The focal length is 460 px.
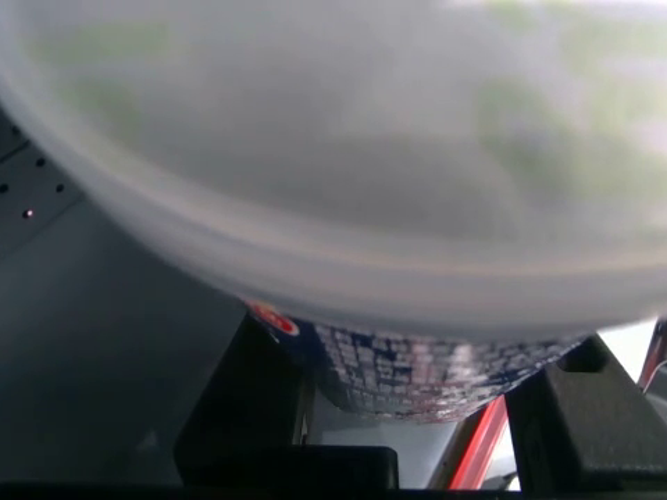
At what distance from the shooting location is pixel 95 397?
23.7 centimetres

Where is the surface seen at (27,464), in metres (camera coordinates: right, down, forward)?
(-0.143, 0.101, 0.219)

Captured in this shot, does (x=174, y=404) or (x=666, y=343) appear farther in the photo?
(x=666, y=343)

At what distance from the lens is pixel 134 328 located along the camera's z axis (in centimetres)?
25.8

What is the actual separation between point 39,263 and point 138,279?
5.7 centimetres

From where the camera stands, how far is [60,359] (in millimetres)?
246

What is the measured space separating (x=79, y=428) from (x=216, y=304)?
0.292 ft

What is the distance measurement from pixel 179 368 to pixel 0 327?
0.319 ft

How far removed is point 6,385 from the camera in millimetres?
237

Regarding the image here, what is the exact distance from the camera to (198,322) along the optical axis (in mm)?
262

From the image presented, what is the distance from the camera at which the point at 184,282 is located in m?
0.275

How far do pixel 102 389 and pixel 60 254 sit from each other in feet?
0.290

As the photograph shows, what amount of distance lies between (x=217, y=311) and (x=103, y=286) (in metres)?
0.067

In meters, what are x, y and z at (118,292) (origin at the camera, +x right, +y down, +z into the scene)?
(-0.123, 0.024, 0.268)

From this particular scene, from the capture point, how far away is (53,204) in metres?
0.283

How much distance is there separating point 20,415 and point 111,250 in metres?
0.098

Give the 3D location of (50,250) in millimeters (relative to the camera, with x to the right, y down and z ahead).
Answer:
(-166, 0, 277)

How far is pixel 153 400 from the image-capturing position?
0.785 ft

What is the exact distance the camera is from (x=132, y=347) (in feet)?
0.828
